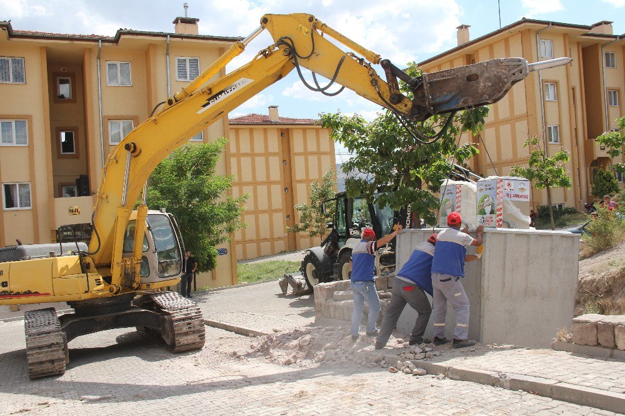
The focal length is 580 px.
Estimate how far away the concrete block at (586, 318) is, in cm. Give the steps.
Opposite edges: (573, 318), (603, 318)
Physical span ≈ 33.5 cm
Apparent span = 603 - 573 = 30 px
Distance from the camera = focal length × physical span / apparent span = 580 × 33.5 / 30 = 647.7 cm
